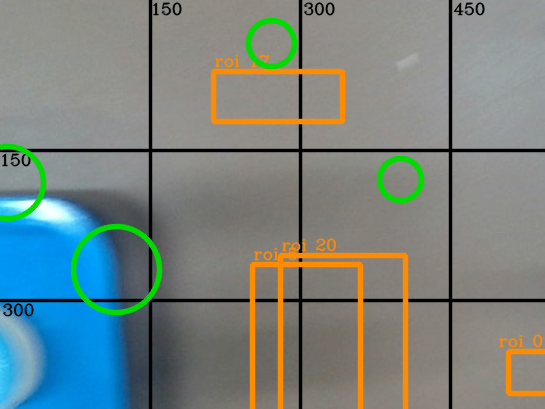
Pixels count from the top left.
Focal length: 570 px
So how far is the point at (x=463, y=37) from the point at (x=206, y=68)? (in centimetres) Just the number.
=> 13.3
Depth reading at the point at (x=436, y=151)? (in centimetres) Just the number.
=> 28.7
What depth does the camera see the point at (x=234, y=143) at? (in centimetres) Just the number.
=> 30.9
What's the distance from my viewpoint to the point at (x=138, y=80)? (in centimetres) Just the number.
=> 31.6
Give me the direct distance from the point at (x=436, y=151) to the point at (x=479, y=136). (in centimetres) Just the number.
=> 2.3
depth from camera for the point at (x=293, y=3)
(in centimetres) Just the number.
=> 29.4
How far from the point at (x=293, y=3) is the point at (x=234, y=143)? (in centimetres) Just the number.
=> 7.8
